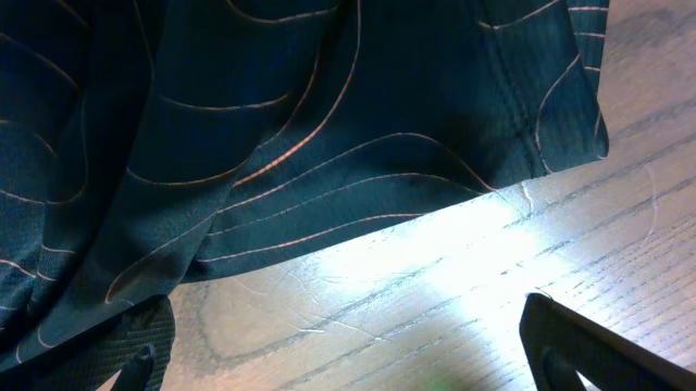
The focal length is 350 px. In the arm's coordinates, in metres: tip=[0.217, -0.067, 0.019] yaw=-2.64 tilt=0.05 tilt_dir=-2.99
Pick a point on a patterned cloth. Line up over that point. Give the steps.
Patterned cloth: pixel (235, 130)
Spot straight below the gripper: (340, 251)
Error right in the image ≈ -0.025 m
Error up in the image ≈ 0.050 m
Image right, in the arm's axes = (cos(yaw), sin(yaw)) = (cos(-2.64), sin(-2.64)) = (-0.877, -0.481)
Image up, in the arm's axes = (-sin(yaw), cos(yaw)) = (0.481, -0.877)
Move = error right × image right + error up × image up = -0.025 × (-0.877, -0.481) + 0.050 × (0.481, -0.877) = (0.046, -0.032) m
New position = tip + move = (0.217, -0.067) + (0.046, -0.032) = (0.263, -0.099) m
Distance to move = √(0.046² + (-0.032)²) = 0.056 m
Lined up before moving (within 0.02 m)? 0.056 ≥ 0.02, so no
